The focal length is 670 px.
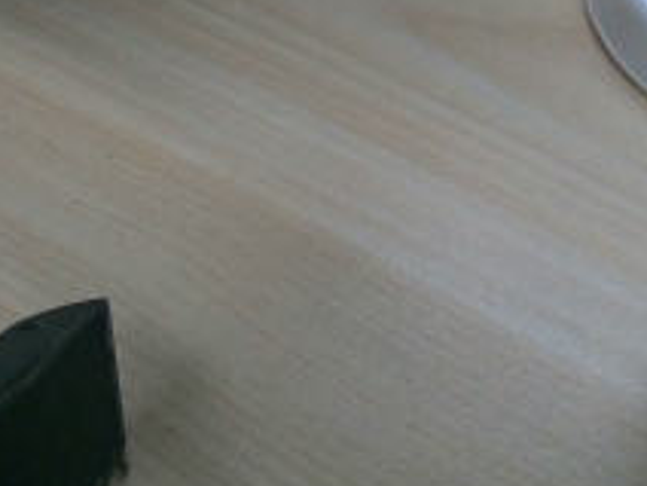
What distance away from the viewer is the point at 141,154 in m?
0.13

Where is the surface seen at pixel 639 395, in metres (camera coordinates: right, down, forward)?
(0.048, 0.023, 0.097)

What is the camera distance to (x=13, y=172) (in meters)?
0.12

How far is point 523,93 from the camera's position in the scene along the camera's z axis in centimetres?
12.9

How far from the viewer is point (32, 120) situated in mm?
131

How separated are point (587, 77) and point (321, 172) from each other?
2.24 inches

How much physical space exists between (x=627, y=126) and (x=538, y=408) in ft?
0.20

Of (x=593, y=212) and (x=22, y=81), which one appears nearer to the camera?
(x=593, y=212)

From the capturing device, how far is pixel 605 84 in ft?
0.42

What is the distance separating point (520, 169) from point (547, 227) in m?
0.01

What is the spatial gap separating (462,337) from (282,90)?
0.200 feet

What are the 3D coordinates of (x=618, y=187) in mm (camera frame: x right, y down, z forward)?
(53, -10, 116)

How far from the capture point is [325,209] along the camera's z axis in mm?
117

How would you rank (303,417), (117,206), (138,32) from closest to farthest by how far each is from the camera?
(303,417) < (117,206) < (138,32)

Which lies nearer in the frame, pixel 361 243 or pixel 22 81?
pixel 361 243

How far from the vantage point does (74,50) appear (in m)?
0.14

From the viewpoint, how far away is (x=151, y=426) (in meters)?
0.10

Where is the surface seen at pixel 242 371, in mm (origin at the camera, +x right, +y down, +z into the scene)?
(-12, 20, 103)

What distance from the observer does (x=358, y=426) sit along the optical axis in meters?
0.10

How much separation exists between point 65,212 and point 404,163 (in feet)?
0.20

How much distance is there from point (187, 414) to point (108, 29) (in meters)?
0.09

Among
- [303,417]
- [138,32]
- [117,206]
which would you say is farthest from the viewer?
[138,32]

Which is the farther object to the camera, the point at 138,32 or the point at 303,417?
the point at 138,32
